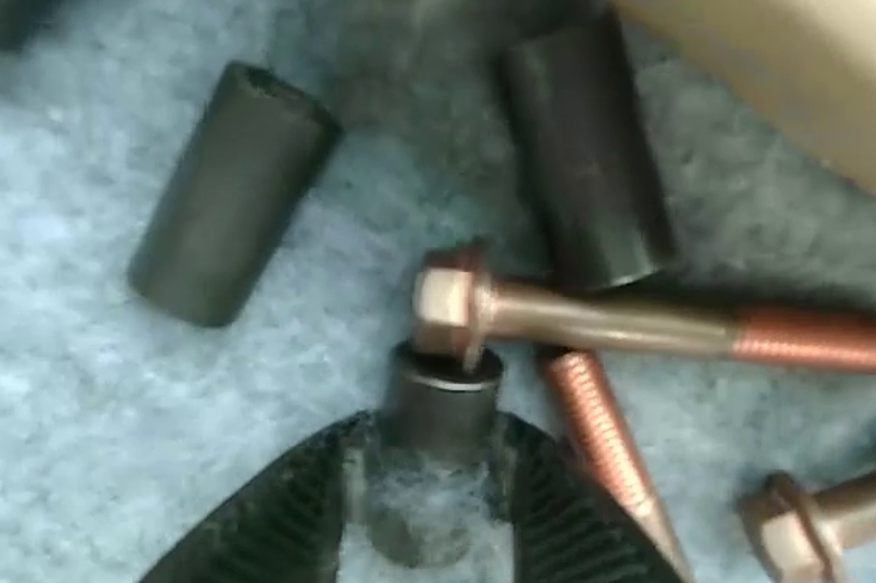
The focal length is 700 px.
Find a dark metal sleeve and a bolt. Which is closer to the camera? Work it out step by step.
Dark metal sleeve: pixel (263, 140), depth: about 8.9 cm
Bolt: pixel (802, 530), depth: about 10.9 cm
Compare the depths: 8.9 < 10.9
Closer: dark metal sleeve
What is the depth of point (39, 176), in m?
0.105
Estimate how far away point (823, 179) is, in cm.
10.2
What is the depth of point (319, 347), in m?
0.114
